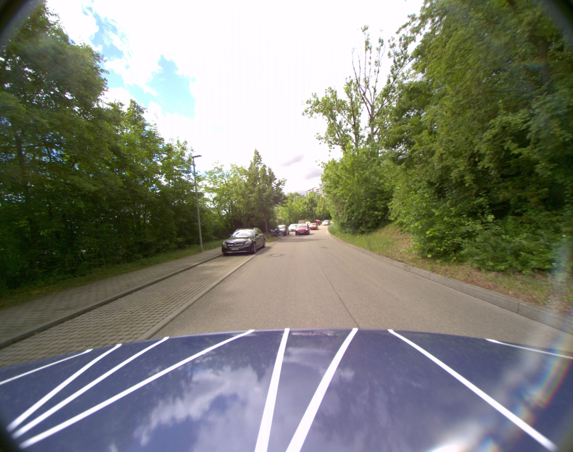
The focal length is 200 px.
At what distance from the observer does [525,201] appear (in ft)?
13.8

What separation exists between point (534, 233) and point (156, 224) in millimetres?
13994

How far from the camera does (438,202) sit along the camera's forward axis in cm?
674

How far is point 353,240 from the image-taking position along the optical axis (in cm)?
1488

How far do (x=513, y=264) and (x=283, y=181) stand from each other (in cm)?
1854

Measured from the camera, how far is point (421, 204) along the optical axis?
697 cm

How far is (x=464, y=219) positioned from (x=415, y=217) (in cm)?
239

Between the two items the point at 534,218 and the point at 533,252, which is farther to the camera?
the point at 534,218

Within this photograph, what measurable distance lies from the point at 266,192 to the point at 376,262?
44.4 feet

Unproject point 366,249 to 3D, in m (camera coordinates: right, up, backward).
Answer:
(4.34, -1.17, -11.00)

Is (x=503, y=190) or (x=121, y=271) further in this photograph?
(x=121, y=271)

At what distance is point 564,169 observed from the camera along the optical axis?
372 centimetres

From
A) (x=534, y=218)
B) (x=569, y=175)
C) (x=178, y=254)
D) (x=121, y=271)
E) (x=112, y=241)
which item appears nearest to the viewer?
(x=569, y=175)

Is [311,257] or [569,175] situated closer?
[569,175]

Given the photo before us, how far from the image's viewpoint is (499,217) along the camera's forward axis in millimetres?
5434

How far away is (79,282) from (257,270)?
589 cm

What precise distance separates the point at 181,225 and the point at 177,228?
1.88 ft

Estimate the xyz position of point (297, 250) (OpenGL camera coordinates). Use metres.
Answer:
(0.66, -1.47, -13.43)

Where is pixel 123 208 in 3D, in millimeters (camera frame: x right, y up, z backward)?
(-7092, 837, -8709)

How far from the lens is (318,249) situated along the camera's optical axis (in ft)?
44.1

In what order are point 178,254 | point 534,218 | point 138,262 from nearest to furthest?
point 534,218 → point 138,262 → point 178,254

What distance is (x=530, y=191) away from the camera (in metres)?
4.45

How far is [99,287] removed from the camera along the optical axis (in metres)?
6.06
